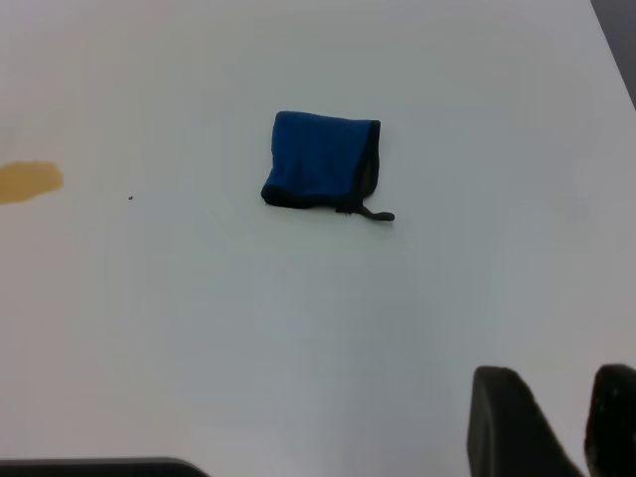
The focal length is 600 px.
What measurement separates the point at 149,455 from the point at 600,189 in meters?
0.47

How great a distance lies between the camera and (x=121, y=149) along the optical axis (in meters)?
0.61

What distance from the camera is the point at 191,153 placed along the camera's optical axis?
1.999 ft

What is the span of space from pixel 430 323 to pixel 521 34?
1.254 ft

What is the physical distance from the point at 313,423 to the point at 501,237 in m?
0.24

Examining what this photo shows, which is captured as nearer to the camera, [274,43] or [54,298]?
[54,298]

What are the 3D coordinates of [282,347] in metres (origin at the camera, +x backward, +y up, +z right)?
(-0.504, -0.087, -0.025)

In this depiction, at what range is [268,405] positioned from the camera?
48.0cm

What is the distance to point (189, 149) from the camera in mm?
612

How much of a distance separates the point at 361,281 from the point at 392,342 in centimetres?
6.1

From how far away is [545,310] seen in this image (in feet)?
1.70

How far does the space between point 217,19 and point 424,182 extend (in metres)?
0.33

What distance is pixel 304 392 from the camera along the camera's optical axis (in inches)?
19.09

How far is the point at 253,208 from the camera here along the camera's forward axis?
576 mm

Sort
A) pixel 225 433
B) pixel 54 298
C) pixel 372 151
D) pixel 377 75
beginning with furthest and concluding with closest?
pixel 377 75 > pixel 372 151 > pixel 54 298 > pixel 225 433

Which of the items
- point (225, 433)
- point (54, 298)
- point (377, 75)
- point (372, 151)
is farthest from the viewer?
point (377, 75)

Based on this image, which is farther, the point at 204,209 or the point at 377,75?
the point at 377,75

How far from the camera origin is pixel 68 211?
575mm

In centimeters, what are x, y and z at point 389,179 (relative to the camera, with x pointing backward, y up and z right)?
(-59.2, 6.3, 7.5)

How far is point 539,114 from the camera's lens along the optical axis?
0.63 meters

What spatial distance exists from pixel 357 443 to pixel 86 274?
0.28 meters

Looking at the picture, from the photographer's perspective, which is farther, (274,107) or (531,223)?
(274,107)

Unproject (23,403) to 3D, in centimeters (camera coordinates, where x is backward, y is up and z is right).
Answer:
(-48.2, -12.7, -22.9)
